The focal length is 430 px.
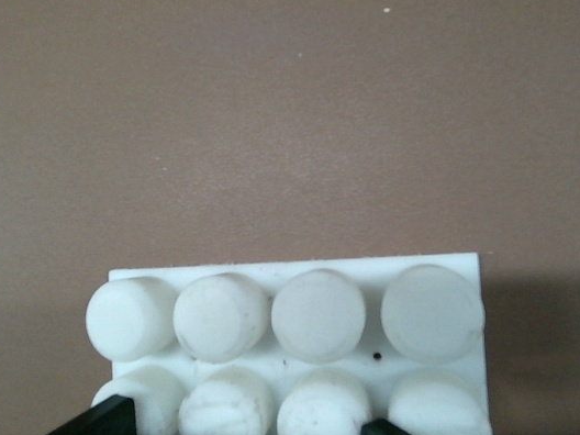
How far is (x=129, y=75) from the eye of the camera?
171 mm

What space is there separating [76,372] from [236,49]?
0.142 metres

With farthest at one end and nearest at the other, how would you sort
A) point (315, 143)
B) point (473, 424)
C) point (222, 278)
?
point (315, 143), point (222, 278), point (473, 424)

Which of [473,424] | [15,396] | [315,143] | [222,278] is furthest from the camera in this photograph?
[15,396]

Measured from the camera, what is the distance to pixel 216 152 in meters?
0.159

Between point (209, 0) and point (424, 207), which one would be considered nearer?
point (424, 207)

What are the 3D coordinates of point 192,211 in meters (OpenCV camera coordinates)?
(-0.037, -0.002, 0.160)

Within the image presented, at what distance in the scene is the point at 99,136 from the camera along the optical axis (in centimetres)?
17.2

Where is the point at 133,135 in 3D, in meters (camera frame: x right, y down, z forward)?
(-0.062, -0.032, 0.168)

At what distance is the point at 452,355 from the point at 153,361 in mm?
92

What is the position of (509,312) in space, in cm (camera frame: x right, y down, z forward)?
(6.9, 3.0, 13.2)

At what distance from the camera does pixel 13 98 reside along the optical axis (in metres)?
0.184

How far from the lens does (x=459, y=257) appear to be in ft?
0.412

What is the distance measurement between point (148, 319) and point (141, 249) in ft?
0.143

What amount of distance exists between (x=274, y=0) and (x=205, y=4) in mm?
27

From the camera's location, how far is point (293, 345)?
115mm

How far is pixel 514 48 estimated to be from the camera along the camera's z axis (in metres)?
0.137

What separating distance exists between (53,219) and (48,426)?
0.085 m

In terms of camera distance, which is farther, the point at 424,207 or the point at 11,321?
the point at 11,321

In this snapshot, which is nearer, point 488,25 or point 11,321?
point 488,25

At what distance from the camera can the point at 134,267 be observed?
16.5 cm

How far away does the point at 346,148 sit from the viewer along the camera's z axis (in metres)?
0.148

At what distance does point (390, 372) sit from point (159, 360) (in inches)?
2.87
